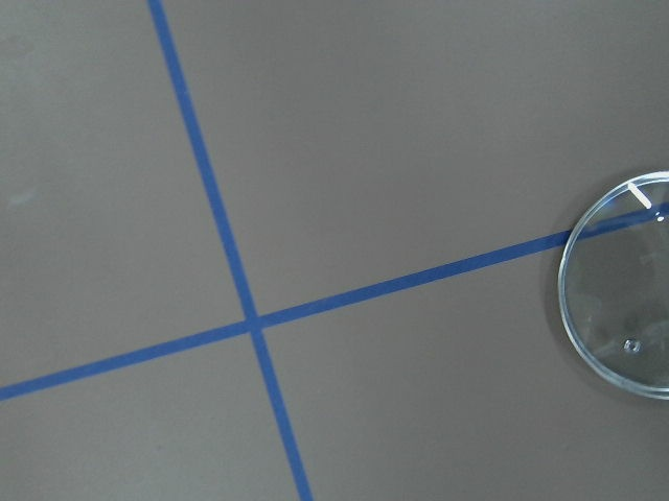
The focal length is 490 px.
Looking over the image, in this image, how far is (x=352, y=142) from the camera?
0.369 metres

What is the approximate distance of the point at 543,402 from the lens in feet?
1.243

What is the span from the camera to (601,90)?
0.365m

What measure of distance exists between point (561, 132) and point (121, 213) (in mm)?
342

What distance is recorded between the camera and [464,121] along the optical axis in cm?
36.8

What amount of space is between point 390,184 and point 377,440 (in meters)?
0.201

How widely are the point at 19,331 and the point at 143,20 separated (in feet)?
0.851

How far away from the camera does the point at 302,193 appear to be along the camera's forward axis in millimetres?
372

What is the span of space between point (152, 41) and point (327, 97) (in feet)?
0.456

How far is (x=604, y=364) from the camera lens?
1.213ft

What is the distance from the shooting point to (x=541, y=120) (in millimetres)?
367

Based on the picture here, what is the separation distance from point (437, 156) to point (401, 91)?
5.6 centimetres

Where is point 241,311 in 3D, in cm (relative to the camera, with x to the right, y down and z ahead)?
(-7.2, 4.6, 37.7)

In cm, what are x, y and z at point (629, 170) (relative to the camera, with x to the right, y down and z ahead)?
(22.5, -6.2, 36.8)

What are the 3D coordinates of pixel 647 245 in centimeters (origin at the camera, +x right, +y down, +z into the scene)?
(23.9, -0.5, 37.0)

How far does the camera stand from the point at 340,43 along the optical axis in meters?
0.365

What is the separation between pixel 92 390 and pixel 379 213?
0.870 ft

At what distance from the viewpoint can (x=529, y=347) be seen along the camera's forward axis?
0.376 m
